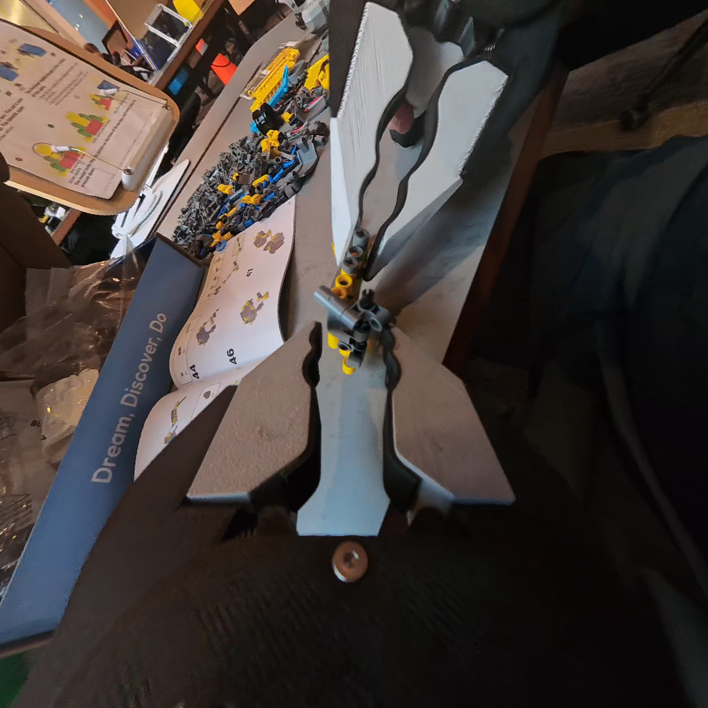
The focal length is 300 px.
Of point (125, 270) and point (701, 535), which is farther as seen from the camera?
point (125, 270)

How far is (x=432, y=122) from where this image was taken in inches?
5.22

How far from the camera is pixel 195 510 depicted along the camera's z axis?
61 millimetres

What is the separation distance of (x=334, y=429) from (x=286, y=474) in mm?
100

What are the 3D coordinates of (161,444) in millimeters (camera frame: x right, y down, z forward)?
(-139, 66, 215)

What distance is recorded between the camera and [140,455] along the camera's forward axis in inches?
8.76

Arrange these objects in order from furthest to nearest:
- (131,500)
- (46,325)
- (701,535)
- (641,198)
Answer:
(46,325) → (641,198) → (701,535) → (131,500)

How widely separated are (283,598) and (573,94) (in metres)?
1.50

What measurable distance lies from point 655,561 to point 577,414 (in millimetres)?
80

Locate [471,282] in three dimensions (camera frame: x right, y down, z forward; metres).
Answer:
(0.062, -0.038, 0.157)

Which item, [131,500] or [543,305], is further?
[543,305]

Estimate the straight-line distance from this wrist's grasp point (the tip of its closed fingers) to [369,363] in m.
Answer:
0.03

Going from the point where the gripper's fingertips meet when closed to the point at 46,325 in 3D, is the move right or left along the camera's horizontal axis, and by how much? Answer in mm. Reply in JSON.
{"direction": "left", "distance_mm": 256}

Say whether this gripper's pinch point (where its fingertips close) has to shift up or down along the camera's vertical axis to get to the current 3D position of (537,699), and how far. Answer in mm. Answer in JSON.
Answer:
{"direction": "down", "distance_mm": 58}

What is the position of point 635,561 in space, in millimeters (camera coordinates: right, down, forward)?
(139, 102, 146)

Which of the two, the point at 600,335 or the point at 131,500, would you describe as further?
the point at 600,335

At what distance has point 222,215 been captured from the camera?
0.37m

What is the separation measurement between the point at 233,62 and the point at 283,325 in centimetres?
397.8

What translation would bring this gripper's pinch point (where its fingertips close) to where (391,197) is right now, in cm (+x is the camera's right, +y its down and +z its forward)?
(2.8, -10.2, 6.9)

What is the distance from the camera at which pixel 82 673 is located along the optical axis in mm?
39

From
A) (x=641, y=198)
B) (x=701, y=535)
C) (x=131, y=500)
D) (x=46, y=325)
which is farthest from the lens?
(x=46, y=325)

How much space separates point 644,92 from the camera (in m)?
0.79

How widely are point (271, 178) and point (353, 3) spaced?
249 mm

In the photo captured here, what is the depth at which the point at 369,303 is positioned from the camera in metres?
0.14

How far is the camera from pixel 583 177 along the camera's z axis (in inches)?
9.90

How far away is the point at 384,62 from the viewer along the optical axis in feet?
0.41

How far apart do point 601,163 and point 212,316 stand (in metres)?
0.36
